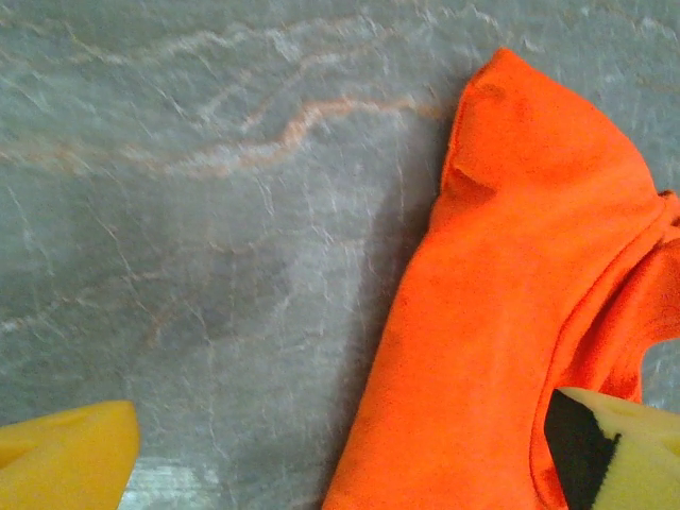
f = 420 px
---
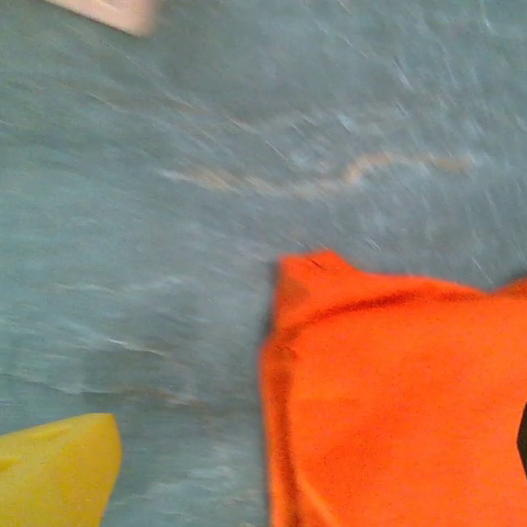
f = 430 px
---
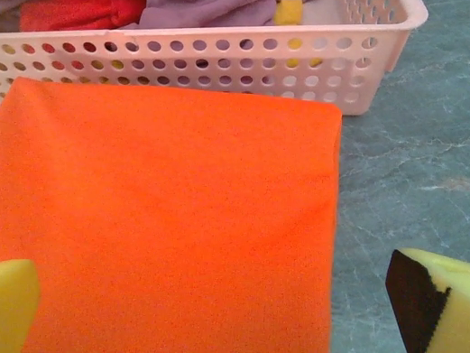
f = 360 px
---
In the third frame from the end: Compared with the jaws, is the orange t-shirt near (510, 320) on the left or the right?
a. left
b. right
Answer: b. right
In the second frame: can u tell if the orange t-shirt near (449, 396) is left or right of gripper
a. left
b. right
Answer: b. right
